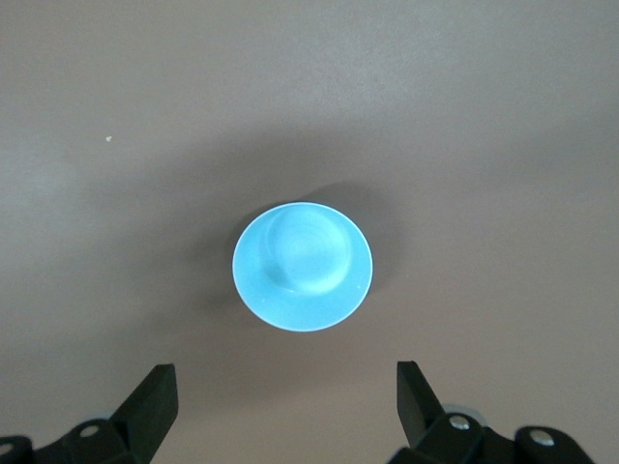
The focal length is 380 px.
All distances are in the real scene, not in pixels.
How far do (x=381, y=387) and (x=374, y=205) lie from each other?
211 mm

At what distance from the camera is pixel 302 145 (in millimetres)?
340

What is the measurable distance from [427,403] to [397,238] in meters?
0.261

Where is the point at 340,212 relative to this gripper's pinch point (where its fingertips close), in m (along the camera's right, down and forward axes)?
(0.039, -0.080, 0.197)

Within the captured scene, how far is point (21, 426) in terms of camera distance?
1.420ft

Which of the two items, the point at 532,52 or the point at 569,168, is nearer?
the point at 532,52

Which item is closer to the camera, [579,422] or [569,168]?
[569,168]

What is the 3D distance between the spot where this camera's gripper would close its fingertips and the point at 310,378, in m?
0.273

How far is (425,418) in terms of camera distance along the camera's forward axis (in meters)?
0.113

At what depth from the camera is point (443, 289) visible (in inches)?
15.12

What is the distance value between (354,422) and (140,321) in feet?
0.877

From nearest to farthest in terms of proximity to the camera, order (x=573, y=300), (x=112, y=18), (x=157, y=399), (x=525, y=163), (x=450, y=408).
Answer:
(x=157, y=399), (x=112, y=18), (x=525, y=163), (x=573, y=300), (x=450, y=408)

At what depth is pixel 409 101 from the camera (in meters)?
0.328

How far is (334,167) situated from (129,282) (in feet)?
0.780

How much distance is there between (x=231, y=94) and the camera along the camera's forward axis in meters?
0.326

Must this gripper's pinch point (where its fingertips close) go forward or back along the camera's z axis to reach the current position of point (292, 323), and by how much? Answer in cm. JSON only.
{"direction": "forward", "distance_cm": 18.7}

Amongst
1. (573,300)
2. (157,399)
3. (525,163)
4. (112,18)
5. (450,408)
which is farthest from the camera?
(450,408)

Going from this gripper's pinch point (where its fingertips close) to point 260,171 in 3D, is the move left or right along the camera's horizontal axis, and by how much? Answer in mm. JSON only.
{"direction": "left", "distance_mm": 37}

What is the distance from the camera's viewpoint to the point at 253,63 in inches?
12.53

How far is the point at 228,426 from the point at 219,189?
280mm

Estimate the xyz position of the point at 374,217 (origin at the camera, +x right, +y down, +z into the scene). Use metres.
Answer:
(0.060, -0.016, 0.361)

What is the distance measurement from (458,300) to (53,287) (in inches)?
16.48

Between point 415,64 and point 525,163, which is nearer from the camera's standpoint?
point 415,64

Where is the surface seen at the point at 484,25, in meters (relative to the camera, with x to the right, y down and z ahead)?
(0.144, -0.174, 0.309)

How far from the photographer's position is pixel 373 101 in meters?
0.328

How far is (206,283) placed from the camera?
382mm

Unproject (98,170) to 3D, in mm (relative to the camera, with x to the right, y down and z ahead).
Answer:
(-199, -59, 345)
